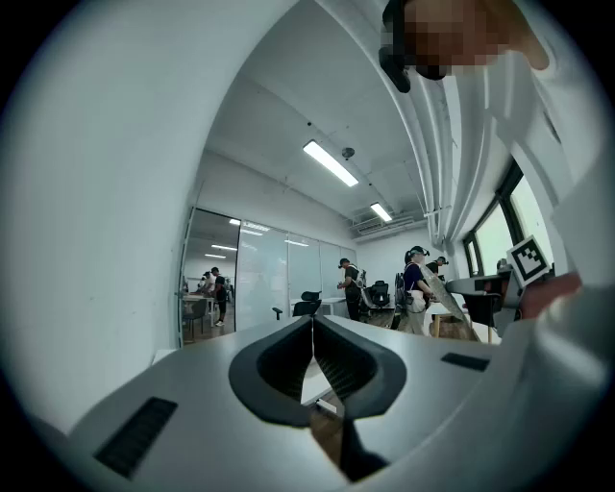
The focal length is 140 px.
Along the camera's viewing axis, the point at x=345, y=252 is 16.1 ft out.
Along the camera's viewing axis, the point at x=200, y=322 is 8.5 ft out.
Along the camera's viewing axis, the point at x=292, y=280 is 10.2 ft out.
